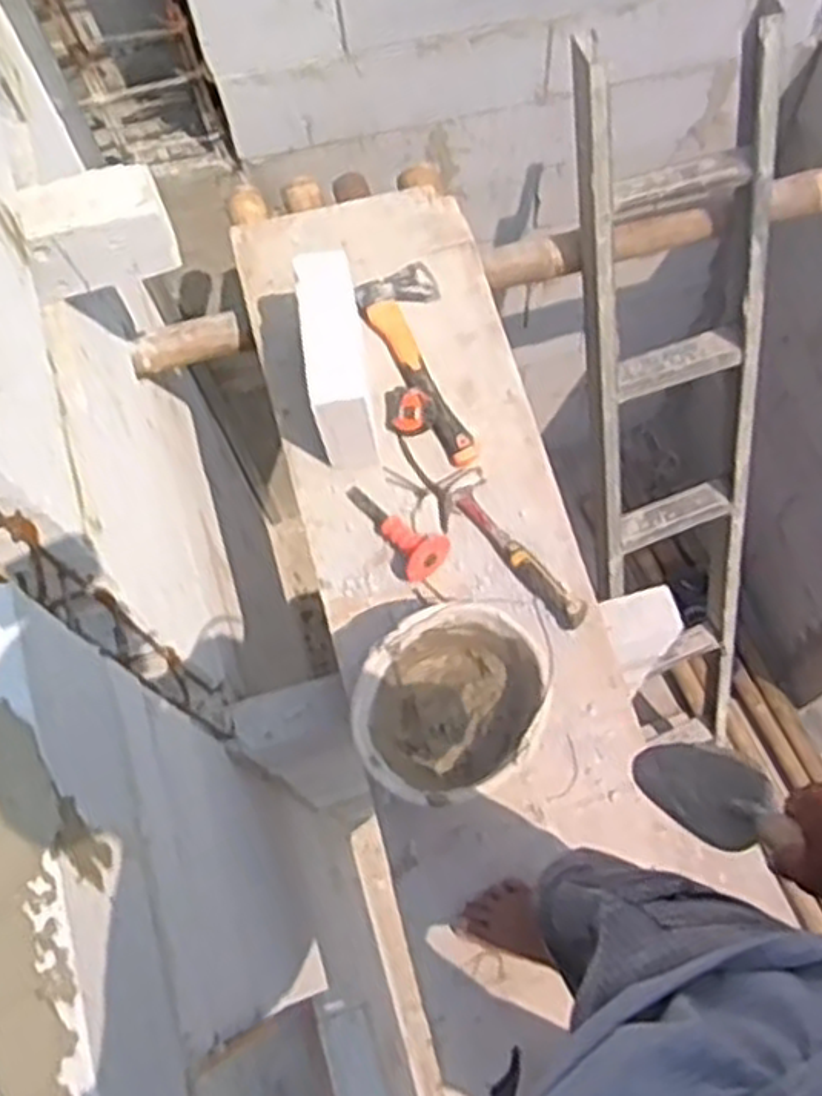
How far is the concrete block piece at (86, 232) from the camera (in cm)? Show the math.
Edges: (26, 250), (167, 211)
Physical span across the view ≈ 18.3 cm
Span in the image = sqrt((167 - 26)^2 + (250 - 211)^2) = 146 px
Focal length ≈ 990 px
Depth = focal length * physical span / span in the image = 990 * 18.3 / 146 = 124.1 cm
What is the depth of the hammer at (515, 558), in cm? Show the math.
Edges: (454, 476), (578, 627)
Physical span across the view ≈ 28.2 cm
Span in the image = sqrt((578 - 454)^2 + (627 - 476)^2) = 195 px
Depth = focal length * physical span / span in the image = 990 * 28.2 / 195 = 143.2 cm
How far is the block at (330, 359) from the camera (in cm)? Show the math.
Edges: (322, 250), (351, 470)
Physical span across the view ≈ 32.4 cm
Span in the image = sqrt((351 - 322)^2 + (470 - 250)^2) = 222 px
Depth = focal length * physical span / span in the image = 990 * 32.4 / 222 = 144.5 cm
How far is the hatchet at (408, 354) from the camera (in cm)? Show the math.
Edges: (388, 276), (470, 467)
Physical span across the view ≈ 32.5 cm
Span in the image = sqrt((470 - 388)^2 + (467 - 276)^2) = 208 px
Depth = focal length * physical span / span in the image = 990 * 32.5 / 208 = 154.7 cm
